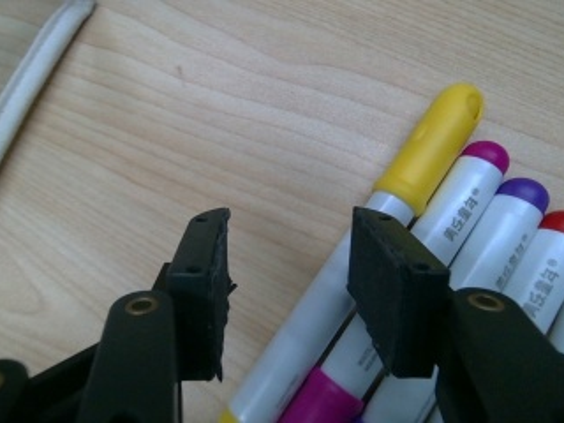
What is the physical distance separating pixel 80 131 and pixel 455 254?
14.1 centimetres

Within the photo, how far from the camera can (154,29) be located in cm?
15.3

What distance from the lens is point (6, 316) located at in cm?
13.2

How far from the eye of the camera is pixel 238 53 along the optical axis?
5.87 inches

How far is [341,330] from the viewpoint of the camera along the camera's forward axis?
0.395ft

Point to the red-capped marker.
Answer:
(554, 256)

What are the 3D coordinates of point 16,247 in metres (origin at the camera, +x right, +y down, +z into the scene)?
(-0.100, 0.014, 0.137)

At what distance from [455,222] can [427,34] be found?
0.076m

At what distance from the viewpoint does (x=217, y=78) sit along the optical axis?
5.81 inches

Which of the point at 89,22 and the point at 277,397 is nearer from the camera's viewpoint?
the point at 277,397

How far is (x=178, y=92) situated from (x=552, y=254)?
0.445ft

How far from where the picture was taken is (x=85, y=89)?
149mm

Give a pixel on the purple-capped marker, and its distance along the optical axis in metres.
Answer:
(504, 219), 0.118 metres

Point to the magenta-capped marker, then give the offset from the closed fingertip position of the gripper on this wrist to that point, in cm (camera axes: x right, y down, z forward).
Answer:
(462, 200), offset (5.4, -1.0, 0.8)

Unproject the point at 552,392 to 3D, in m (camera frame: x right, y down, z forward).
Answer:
(0.034, 0.023, 0.051)

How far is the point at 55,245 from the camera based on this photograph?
0.136 metres

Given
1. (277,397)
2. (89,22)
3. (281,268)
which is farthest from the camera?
(89,22)

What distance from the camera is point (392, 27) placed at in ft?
0.488

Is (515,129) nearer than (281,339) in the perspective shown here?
No

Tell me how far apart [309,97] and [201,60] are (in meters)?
0.045

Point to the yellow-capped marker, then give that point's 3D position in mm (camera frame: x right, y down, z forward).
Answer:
[333,272], at (16, 19, 119)
